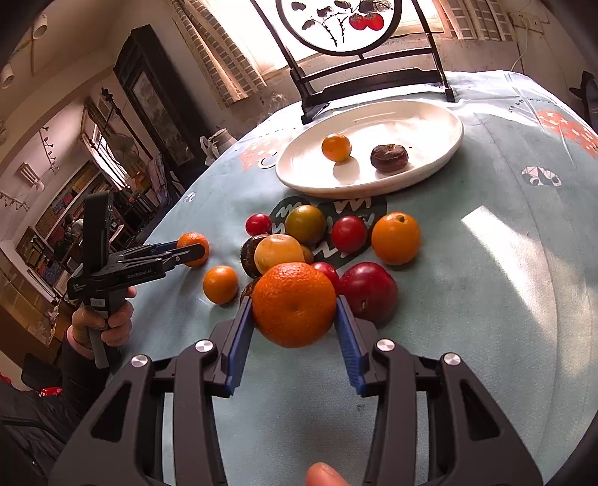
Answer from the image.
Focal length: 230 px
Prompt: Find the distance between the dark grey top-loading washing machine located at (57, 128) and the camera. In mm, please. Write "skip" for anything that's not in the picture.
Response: skip

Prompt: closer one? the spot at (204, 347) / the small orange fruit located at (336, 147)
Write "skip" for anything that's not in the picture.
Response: the spot at (204, 347)

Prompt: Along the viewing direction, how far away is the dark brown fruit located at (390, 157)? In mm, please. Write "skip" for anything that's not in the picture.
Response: 212 mm

